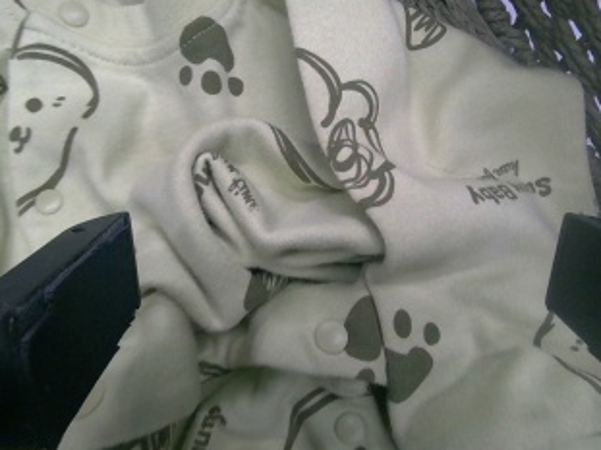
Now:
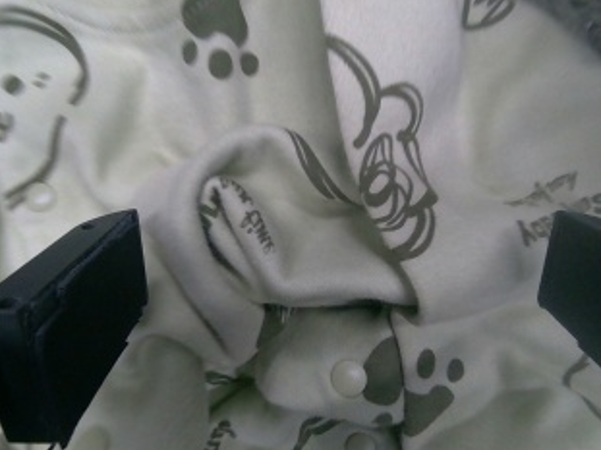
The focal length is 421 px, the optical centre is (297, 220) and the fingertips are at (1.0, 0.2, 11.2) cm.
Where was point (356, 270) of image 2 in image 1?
[330, 222]
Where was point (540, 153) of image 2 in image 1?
[483, 144]
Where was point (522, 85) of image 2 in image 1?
[460, 88]
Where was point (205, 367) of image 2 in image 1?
[198, 347]
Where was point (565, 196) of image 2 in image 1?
[511, 179]
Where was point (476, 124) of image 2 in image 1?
[427, 123]
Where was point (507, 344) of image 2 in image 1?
[477, 311]
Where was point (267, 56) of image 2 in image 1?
[251, 80]
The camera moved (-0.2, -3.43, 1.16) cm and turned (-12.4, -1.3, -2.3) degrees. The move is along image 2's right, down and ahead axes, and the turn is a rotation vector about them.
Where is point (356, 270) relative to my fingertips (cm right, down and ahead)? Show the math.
In image 1: (330, 222)
Lens distortion: small
With the camera's turn undone = (330, 222) rotated by (12.4, 1.3, 2.3) degrees = (342, 131)
Parallax in y = 131 - 270 = -139 px
Pixels from centre = 131 - 220 = -89 px
Depth = (focal length * move down - pixels from centre * move ahead) / parallax = (421 * (-3.43) - (-89) * 1.16) / (-139) = (-1444.03 - (-103.24)) / (-139) = -1340.79 / (-139) = 9.6 cm
Right of the camera = (x - centre x) * depth / focal length = (356 - 297) * 9.6 / 421 = 1.3 cm
Down from the camera = (y - centre y) * depth / focal length = (270 - 220) * 9.6 / 421 = 1.1 cm
From the fingertips = (right, down, depth) - fingertips = (1.3, 1.1, 9.6) - (1.0, 0.2, 11.2) = (0.3, 0.9, -1.6) cm
Would the fingertips close on that exact spot? yes
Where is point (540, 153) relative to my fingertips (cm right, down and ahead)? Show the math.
In image 1: (483, 144)
Lens distortion: small
With the camera's turn undone = (483, 144) rotated by (12.4, 1.3, 2.3) degrees = (512, 52)
Parallax in y = 52 - 153 = -101 px
Pixels from centre = 52 - 220 = -168 px
Depth = (focal length * move down - pixels from centre * move ahead) / parallax = (421 * (-3.43) - (-168) * 1.16) / (-101) = (-1444.03 - (-194.88)) / (-101) = -1249.15 / (-101) = 12.4 cm
Right of the camera = (x - centre x) * depth / focal length = (540 - 297) * 12.4 / 421 = 7.2 cm
Down from the camera = (y - centre y) * depth / focal length = (153 - 220) * 12.4 / 421 = -2.0 cm
From the fingertips = (right, down, depth) - fingertips = (7.2, -2.0, 12.4) - (1.0, 0.2, 11.2) = (6.2, -2.2, 1.2) cm
Would the fingertips close on that exact spot? no
